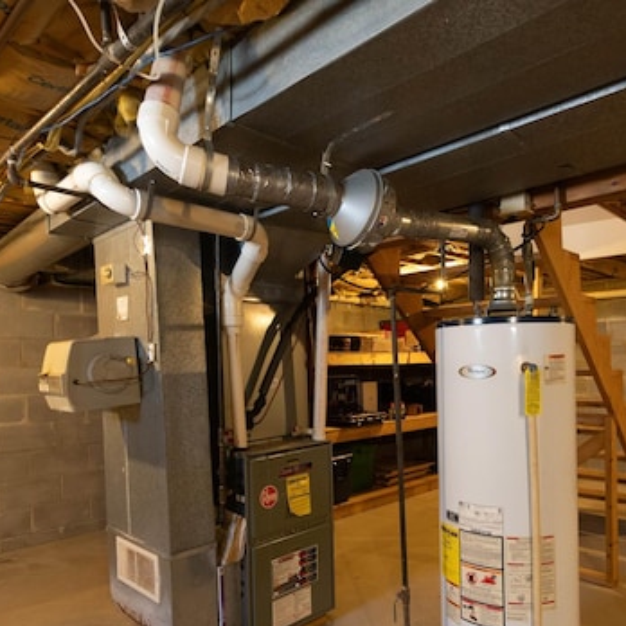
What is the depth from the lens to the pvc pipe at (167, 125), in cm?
138.6
